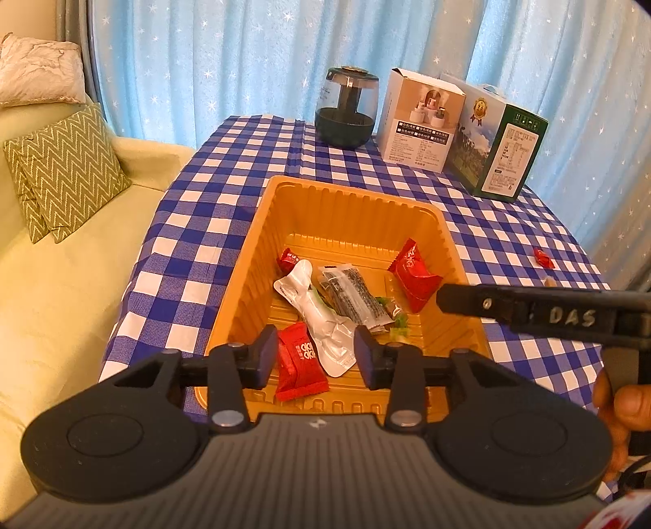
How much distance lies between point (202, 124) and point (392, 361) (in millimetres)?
1077

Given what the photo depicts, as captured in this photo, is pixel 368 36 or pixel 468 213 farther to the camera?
pixel 368 36

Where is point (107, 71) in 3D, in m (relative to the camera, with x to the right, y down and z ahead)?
(-0.836, -0.741, 0.816)

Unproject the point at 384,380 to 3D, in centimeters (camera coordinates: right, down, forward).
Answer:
(2.1, 3.9, 9.0)

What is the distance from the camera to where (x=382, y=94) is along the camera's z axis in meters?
0.731

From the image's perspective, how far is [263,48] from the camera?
0.738 meters

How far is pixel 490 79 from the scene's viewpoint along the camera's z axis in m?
0.642

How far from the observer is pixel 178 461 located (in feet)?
0.142

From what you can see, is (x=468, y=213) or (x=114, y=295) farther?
(x=114, y=295)

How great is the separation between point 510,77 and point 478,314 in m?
0.795

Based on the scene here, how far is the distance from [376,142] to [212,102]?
59.6 centimetres

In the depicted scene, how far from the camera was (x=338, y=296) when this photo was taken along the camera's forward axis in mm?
286

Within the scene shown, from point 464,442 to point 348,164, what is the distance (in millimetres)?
540

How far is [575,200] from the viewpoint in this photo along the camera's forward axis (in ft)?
2.454

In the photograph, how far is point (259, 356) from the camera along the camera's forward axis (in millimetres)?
95

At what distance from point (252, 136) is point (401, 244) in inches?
15.47

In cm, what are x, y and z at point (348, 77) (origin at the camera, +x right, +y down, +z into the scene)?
(5.9, -34.8, 51.2)

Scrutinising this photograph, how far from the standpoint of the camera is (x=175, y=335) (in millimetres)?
250

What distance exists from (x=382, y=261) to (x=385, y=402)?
0.575ft

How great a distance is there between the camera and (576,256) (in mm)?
453

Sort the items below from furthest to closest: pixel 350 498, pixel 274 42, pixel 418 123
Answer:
1. pixel 274 42
2. pixel 418 123
3. pixel 350 498

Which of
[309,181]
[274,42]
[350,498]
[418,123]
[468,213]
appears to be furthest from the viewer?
[274,42]

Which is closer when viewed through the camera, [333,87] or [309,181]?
[309,181]
